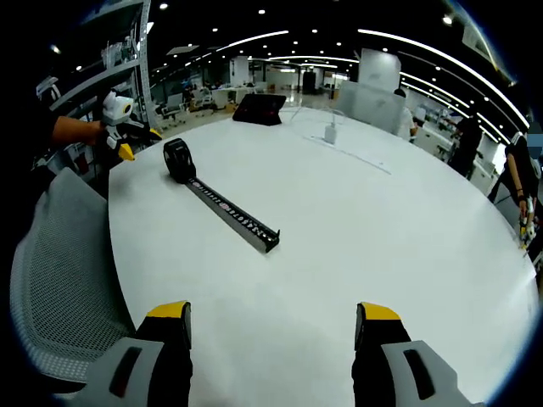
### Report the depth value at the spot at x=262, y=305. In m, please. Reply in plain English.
Roughly 0.175 metres from the viewpoint.

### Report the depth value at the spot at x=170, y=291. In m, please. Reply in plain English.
Roughly 0.177 metres from the viewpoint.

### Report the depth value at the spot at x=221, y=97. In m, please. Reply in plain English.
Roughly 3.579 metres from the viewpoint.

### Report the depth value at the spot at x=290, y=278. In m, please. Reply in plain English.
Roughly 0.200 metres from the viewpoint.

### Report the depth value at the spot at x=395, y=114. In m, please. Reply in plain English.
Roughly 0.782 metres from the viewpoint.

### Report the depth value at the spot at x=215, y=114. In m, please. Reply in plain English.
Roughly 3.488 metres from the viewpoint.

